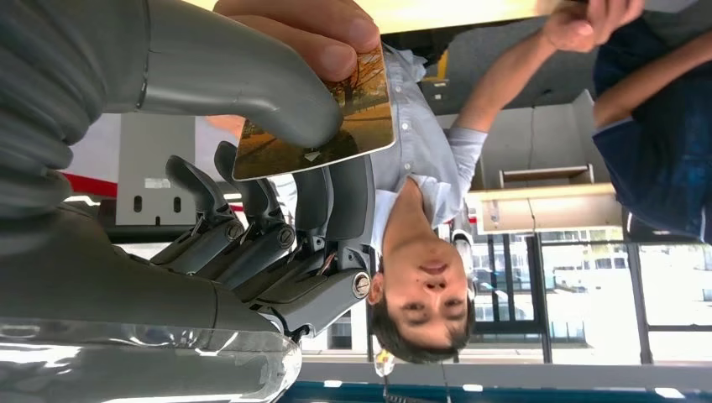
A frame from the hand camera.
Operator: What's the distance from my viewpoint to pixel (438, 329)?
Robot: Pixel (438, 329) is at a depth of 54.9 cm.
